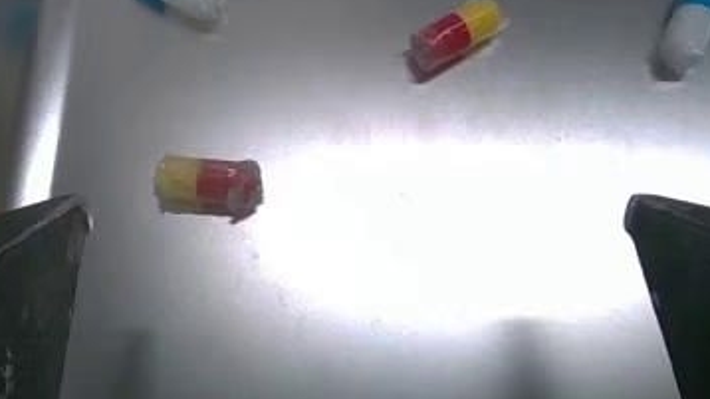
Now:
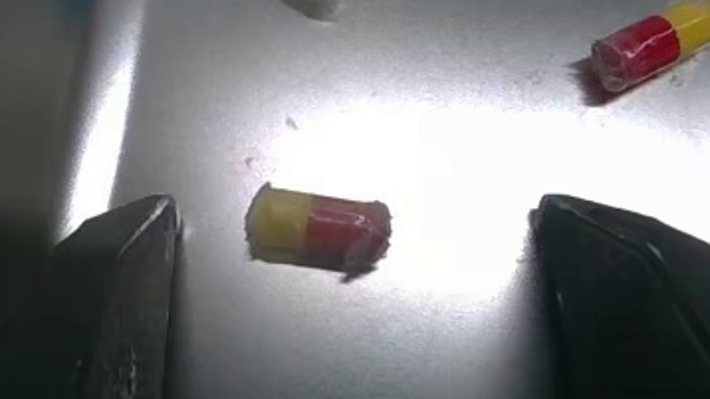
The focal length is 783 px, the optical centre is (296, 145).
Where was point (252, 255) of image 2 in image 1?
[161, 208]
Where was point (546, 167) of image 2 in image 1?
[380, 133]
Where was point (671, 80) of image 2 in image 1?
[471, 62]
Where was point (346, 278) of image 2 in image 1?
[232, 221]
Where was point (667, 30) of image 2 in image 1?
[459, 23]
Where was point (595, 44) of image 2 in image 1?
[411, 37]
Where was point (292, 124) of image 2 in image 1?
[187, 111]
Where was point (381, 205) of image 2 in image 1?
[252, 162]
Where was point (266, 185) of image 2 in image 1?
[167, 155]
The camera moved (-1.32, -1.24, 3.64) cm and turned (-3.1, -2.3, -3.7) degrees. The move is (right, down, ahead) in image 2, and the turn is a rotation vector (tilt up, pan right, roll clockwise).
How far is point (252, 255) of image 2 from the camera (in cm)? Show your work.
Same point in image 1: (161, 208)
Lens distortion: small
Corrected for the turn = (161, 208) rotated by (3.1, 2.3, 3.7) degrees = (191, 158)
Disparity in y = 158 - 255 = -97 px
Pixels from centre = 158 - 145 = 13 px
Depth = (focal length * move down - pixels from centre * move ahead) / disparity = (783 * (-1.24) - 13 * 3.64) / (-97) = (-970.92 - 47.32) / (-97) = -1018.24 / (-97) = 10.5 cm
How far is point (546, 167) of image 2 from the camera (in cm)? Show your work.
Same point in image 1: (380, 133)
Lens distortion: small
Corrected for the turn = (380, 133) rotated by (3.1, 2.3, 3.7) degrees = (414, 97)
Disparity in x = 414 - 546 = -132 px
Pixels from centre = 414 - 296 = 118 px
Depth = (focal length * move right - pixels from centre * move ahead) / disparity = (783 * (-1.32) - 118 * 3.64) / (-132) = (-1033.56 - 429.52) / (-132) = -1463.08 / (-132) = 11.1 cm
